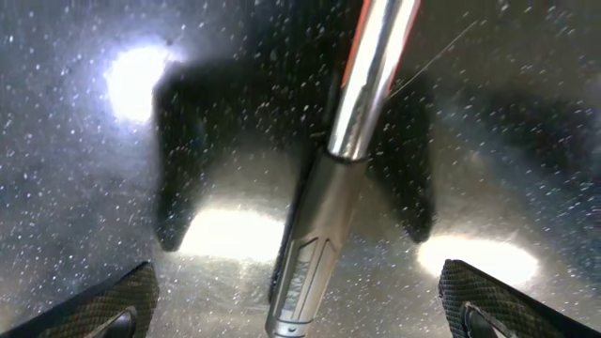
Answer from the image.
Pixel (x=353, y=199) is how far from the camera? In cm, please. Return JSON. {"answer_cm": 8.1}
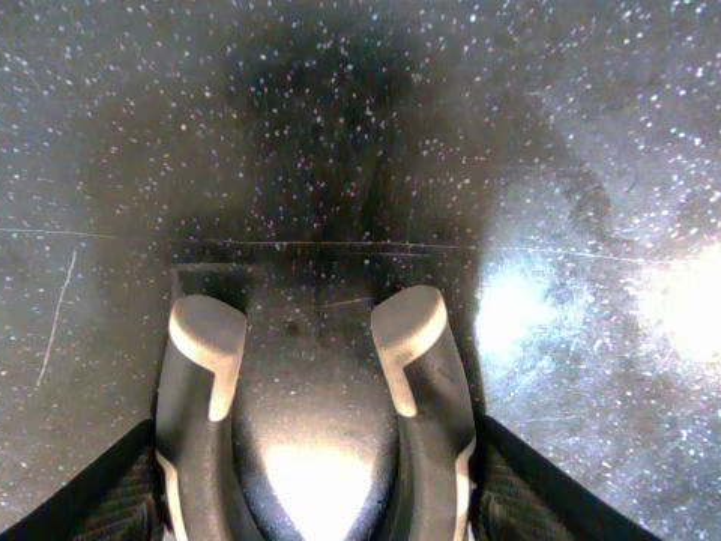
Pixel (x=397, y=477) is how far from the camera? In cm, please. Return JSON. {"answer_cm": 10.0}
